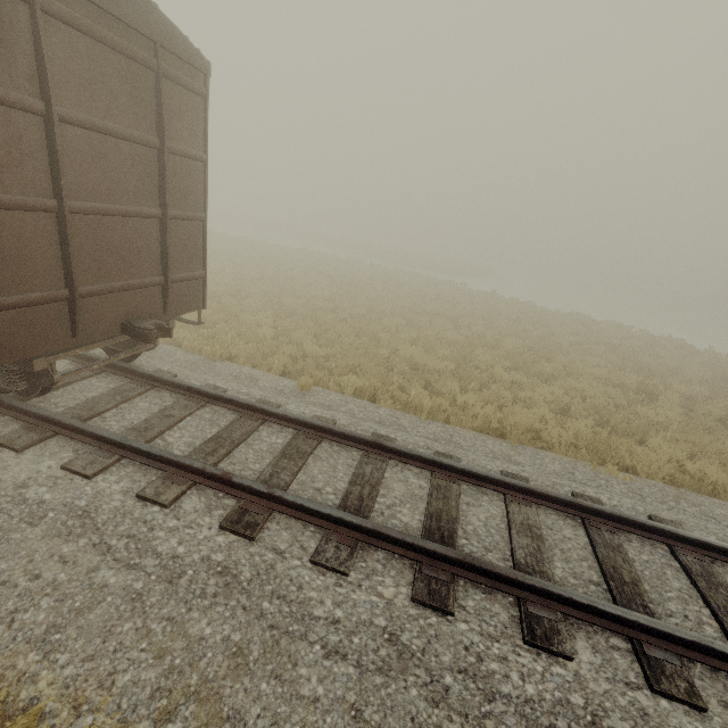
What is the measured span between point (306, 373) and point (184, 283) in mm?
2983

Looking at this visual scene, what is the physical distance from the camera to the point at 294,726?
8.14 ft

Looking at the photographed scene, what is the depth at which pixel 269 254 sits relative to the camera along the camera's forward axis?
80.1 ft

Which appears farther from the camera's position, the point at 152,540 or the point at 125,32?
the point at 125,32

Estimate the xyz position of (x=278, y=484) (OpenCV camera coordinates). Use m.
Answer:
(-1.02, 1.42, 4.31)

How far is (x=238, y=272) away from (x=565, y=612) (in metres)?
18.4

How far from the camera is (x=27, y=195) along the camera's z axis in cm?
354

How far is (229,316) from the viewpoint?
10.8m

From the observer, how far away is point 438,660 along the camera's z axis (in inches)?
115

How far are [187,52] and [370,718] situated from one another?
7.42 metres

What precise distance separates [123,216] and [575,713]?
21.9 feet

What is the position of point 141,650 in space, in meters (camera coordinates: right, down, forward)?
(-1.67, 2.15, 2.74)

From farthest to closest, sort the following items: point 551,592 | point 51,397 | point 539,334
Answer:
1. point 539,334
2. point 51,397
3. point 551,592

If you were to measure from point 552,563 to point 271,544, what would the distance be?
3021mm

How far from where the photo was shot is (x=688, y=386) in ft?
40.8

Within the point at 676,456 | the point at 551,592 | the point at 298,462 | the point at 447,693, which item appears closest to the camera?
the point at 447,693

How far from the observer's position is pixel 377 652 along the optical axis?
2945mm

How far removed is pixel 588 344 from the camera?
52.7 feet

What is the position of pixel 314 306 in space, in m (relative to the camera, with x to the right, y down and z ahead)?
(-1.88, -2.19, 13.85)

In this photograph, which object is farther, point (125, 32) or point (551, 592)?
point (125, 32)

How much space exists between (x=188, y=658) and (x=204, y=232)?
18.6 ft

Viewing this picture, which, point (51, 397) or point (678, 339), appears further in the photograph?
point (678, 339)
